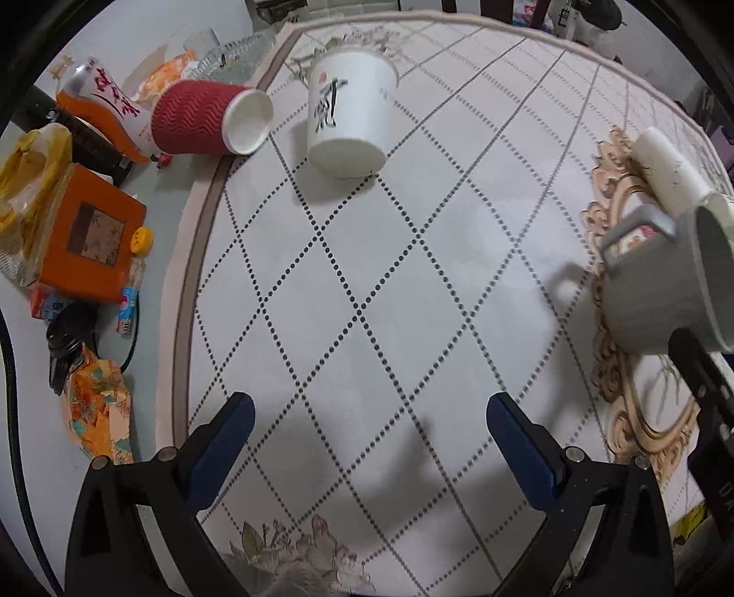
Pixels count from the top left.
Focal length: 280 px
Depth check: which is nearer the camera, the point at (416, 204) or the point at (183, 223)? It's the point at (416, 204).
distance camera the point at (230, 281) About 19.0 cm from the camera.
Along the viewing direction, how far away is the point at (423, 287)? About 17.0 cm from the camera.
please estimate depth for the point at (599, 386) Somewhere near 14.1 cm.
If I drew a straight line from the point at (599, 386) to the point at (416, 204), how long would it be? Around 18.3 cm, point to point.
Is the point at (264, 438) in excess of 7.7 cm from the lens? Answer yes or no. yes
Tell me how far into the scene the point at (515, 488) sits, measured from the camera. 13.9 cm, roughly.
